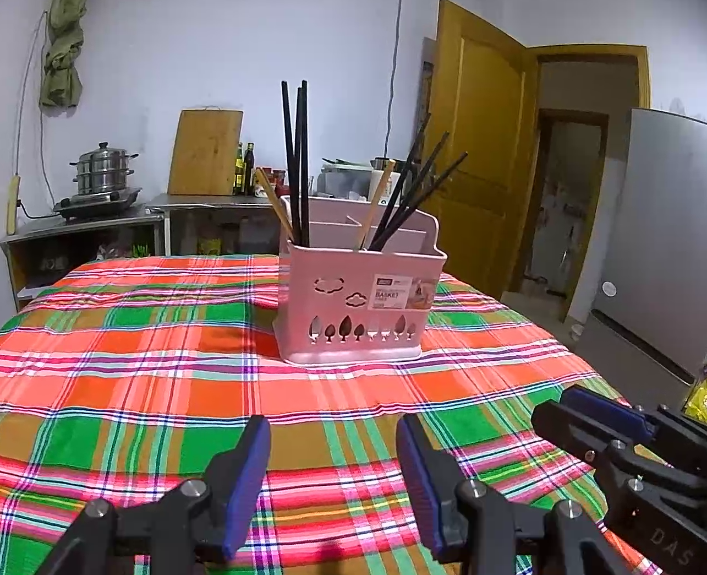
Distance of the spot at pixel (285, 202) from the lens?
30.0 centimetres

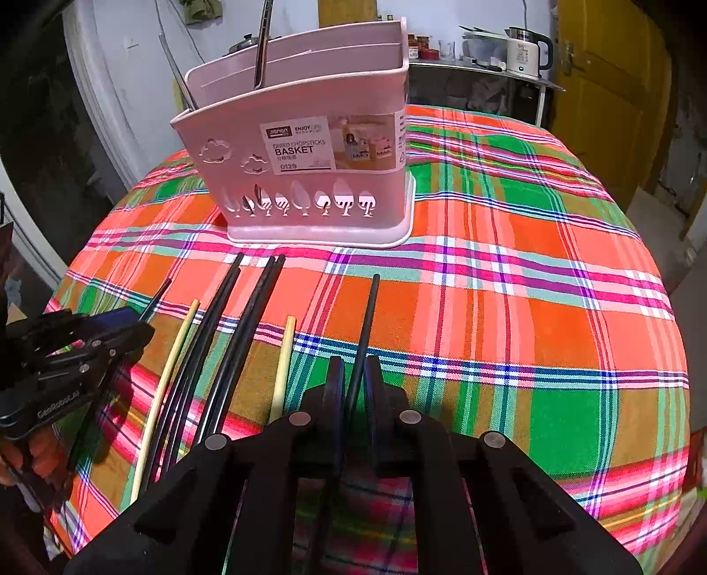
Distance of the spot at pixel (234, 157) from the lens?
13.8 centimetres

